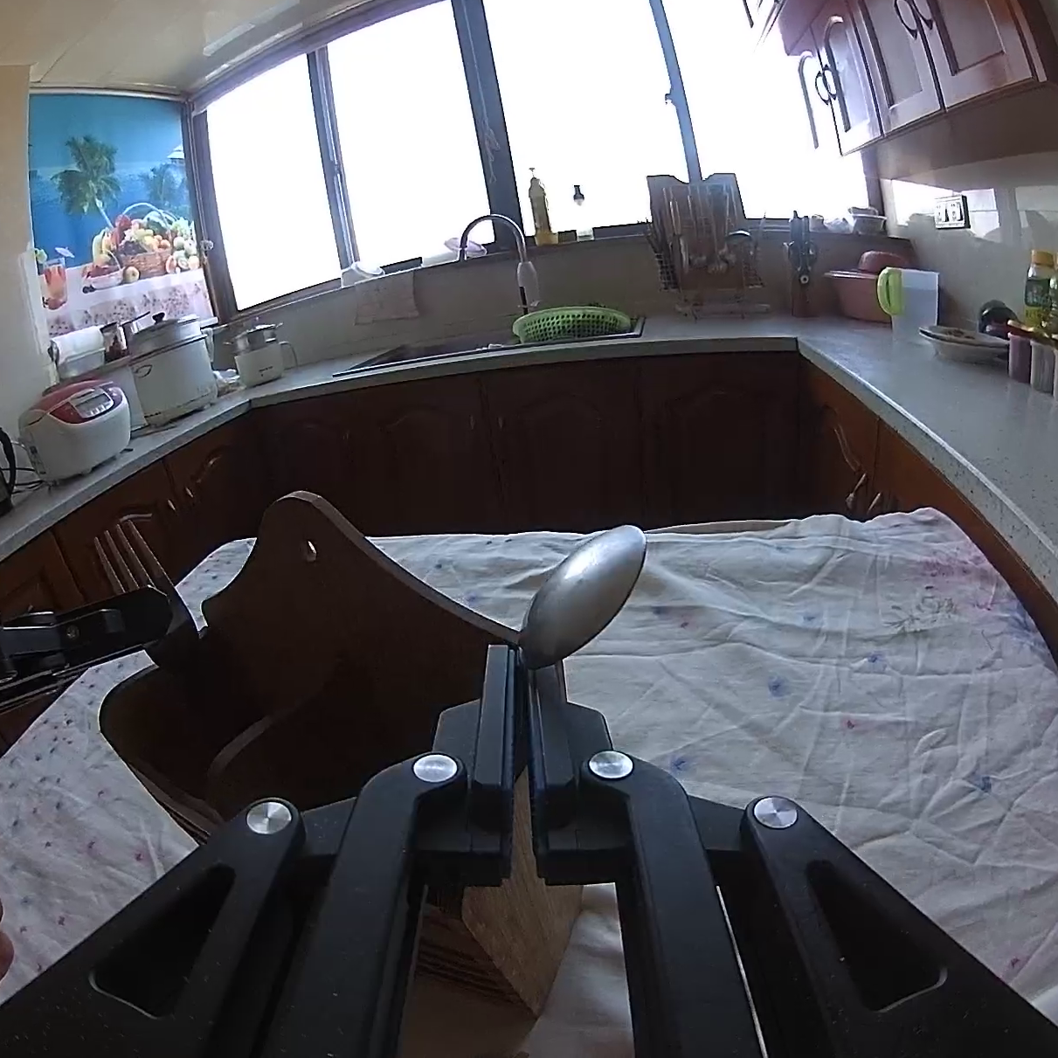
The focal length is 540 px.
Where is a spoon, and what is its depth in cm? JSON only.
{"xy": [590, 586], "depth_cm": 10.5}
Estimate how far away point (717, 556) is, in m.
0.394
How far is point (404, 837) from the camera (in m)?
0.062
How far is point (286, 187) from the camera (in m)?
1.752
